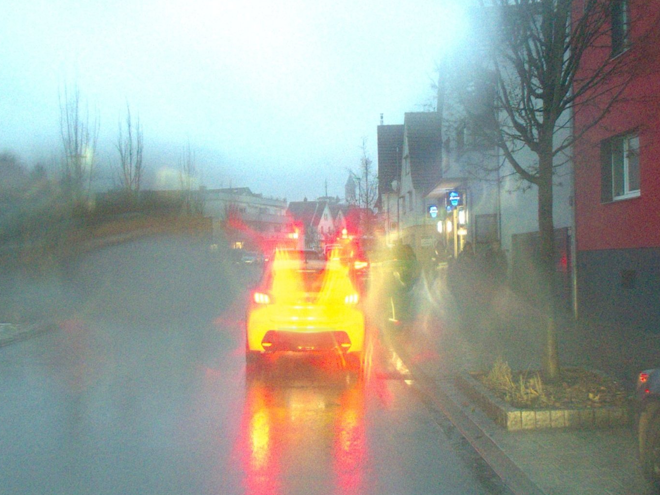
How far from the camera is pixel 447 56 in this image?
336 inches

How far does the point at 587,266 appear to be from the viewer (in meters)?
16.6

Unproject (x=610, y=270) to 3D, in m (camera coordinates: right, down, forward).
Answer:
(5.52, 0.43, 15.45)

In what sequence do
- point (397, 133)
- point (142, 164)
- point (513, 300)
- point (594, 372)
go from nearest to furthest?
1. point (594, 372)
2. point (513, 300)
3. point (142, 164)
4. point (397, 133)

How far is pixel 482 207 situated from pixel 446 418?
20999mm

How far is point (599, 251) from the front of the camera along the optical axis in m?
15.9

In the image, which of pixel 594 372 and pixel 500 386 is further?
pixel 594 372

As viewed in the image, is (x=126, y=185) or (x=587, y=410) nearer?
(x=587, y=410)

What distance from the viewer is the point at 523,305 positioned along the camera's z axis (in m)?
20.1

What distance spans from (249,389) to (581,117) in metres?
10.1

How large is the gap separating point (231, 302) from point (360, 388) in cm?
204

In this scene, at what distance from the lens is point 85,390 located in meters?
8.53

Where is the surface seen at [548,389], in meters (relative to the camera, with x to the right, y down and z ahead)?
(2.16, 1.34, 7.74)

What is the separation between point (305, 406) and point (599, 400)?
13.7 feet

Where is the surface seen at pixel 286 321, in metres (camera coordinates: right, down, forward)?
(-0.59, 0.95, 10.47)

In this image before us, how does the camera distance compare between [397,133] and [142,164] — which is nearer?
[142,164]

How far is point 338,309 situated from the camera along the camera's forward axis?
1052 centimetres

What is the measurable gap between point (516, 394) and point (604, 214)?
9083 mm

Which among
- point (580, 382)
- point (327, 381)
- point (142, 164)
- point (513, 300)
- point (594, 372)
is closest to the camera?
point (580, 382)

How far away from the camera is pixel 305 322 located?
1047 centimetres

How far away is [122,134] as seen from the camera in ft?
95.5

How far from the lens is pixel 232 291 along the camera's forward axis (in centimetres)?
1056

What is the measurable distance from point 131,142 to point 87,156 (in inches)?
249
